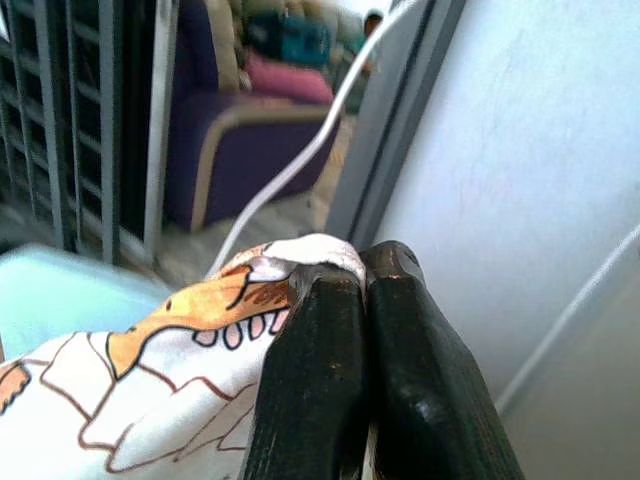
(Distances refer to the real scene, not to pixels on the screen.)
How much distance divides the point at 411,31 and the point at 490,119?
0.530ft

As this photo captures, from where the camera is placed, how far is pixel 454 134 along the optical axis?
1.909 ft

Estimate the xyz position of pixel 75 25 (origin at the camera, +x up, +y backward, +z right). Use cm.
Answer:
(48.1, -91.1, -56.4)

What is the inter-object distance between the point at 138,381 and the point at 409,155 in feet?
1.912

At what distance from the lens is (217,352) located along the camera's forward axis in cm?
9.5

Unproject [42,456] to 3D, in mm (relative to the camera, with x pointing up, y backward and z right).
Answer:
(-50, -90, -63)

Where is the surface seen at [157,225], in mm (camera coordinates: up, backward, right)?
(31, -1300, -534)

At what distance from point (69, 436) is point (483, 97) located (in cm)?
58.6

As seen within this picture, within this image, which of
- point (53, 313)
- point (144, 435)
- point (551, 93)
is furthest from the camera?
point (551, 93)

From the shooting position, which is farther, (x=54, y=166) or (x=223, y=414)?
(x=54, y=166)

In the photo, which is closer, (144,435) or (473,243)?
(144,435)

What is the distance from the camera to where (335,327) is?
0.063m

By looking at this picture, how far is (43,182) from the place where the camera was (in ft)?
3.732

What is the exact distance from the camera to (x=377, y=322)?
6.6 centimetres

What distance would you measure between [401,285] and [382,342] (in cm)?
1.3

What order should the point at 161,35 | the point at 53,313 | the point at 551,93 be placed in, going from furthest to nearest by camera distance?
the point at 161,35
the point at 551,93
the point at 53,313

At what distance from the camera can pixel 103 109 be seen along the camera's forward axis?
97.2 centimetres

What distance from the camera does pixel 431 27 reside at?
1.681ft

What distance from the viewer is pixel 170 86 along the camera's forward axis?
1084mm

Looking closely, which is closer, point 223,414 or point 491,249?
point 223,414

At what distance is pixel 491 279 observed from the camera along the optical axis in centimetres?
61.8

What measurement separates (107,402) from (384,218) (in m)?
0.608

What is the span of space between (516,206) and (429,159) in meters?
0.142
